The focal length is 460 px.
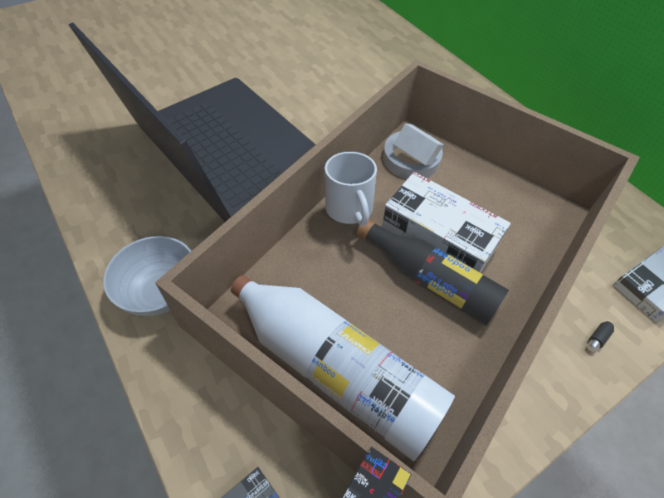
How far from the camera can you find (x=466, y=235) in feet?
2.169

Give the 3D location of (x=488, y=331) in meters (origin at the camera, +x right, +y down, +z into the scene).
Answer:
(0.222, 0.117, 0.648)

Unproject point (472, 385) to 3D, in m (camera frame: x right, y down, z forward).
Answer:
(0.186, 0.180, 0.603)

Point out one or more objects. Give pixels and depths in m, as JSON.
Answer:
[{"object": "mug", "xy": [350, 195], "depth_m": 0.658}, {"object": "box", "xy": [444, 221], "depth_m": 0.675}, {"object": "laptop", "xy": [216, 134], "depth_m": 0.854}]

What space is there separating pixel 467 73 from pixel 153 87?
2.220 feet

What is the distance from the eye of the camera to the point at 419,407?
49.7 cm

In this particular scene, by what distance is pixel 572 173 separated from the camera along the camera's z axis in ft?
2.526

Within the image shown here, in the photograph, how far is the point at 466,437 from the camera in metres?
0.519

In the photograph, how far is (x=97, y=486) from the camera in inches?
52.86

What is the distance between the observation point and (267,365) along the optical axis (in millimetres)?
489

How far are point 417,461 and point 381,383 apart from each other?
0.389 ft

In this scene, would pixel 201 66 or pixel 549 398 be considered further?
pixel 201 66

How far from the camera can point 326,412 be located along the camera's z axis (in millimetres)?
462

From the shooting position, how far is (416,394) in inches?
19.88

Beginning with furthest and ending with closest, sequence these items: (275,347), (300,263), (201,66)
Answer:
1. (201,66)
2. (300,263)
3. (275,347)

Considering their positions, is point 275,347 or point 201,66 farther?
point 201,66

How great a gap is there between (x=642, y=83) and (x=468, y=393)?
1.902ft

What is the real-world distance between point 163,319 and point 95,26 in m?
0.822
